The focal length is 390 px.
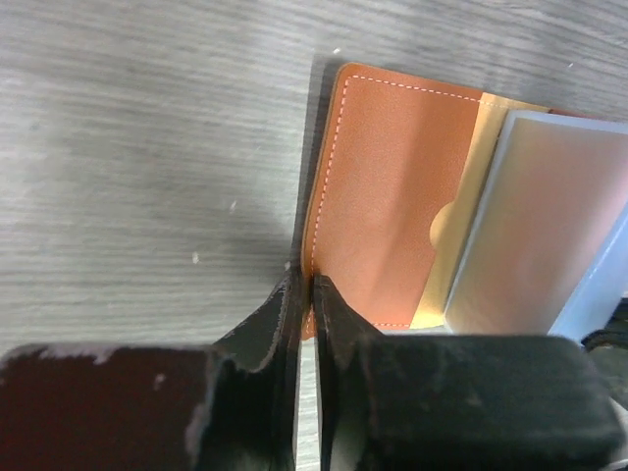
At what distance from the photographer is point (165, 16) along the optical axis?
0.108 metres

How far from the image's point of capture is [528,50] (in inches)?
5.95

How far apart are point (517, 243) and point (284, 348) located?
0.108 metres

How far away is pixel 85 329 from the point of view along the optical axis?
132 mm

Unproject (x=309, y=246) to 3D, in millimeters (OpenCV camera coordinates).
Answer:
(-2, 4, 148)

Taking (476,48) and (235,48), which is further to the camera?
(476,48)

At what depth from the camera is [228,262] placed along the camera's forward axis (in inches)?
5.55

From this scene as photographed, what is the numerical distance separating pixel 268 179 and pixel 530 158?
0.317 ft

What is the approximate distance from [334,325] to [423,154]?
83 millimetres

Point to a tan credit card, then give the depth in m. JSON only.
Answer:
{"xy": [446, 231], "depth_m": 0.162}

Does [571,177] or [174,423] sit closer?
[174,423]

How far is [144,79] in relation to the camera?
11.2 centimetres

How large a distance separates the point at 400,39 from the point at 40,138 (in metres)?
0.118

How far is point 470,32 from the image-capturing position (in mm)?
141

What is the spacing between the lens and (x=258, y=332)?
0.288 feet

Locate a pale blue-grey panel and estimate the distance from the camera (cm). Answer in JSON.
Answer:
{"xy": [549, 226], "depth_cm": 13.3}

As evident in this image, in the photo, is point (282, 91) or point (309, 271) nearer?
point (282, 91)

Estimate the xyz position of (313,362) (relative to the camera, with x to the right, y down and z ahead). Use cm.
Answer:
(-0.1, 5.6, 17.2)

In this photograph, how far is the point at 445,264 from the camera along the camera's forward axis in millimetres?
169
